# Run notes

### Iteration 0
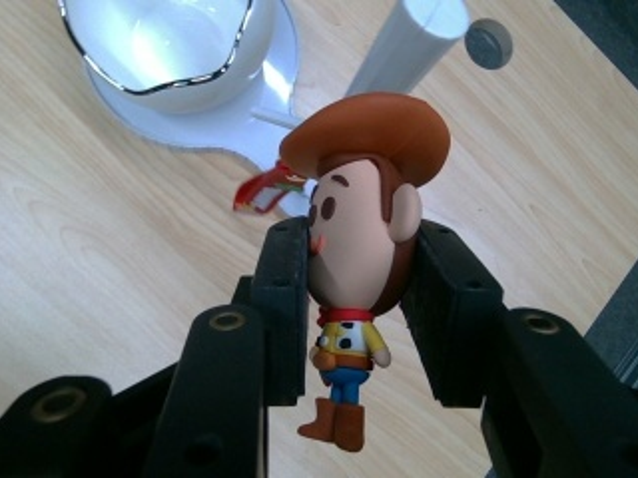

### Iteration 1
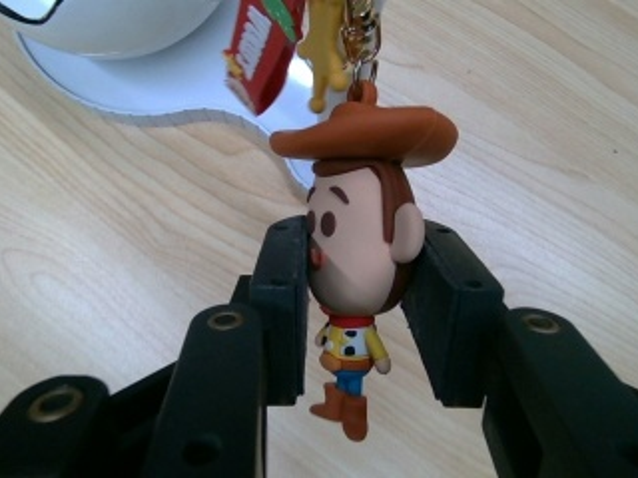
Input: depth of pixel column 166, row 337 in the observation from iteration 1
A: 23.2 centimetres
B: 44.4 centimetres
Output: A
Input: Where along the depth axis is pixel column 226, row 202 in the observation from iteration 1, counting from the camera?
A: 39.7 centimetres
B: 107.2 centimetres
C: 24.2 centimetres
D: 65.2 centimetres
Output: C
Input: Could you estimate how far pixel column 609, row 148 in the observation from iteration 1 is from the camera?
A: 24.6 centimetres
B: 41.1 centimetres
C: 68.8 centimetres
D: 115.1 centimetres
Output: A
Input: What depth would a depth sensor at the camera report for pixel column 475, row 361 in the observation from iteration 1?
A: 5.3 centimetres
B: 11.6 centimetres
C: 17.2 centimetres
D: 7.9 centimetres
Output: D
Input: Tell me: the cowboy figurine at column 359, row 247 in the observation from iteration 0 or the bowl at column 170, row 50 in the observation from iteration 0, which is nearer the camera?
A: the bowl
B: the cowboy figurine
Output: B
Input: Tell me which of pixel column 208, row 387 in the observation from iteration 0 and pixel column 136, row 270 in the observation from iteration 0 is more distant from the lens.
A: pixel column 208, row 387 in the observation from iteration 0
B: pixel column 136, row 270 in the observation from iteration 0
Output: B
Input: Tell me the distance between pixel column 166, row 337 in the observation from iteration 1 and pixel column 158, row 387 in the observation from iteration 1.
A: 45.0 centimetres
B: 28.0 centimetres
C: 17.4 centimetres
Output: C
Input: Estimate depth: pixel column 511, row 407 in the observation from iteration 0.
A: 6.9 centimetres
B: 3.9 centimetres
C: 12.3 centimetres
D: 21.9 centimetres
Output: A
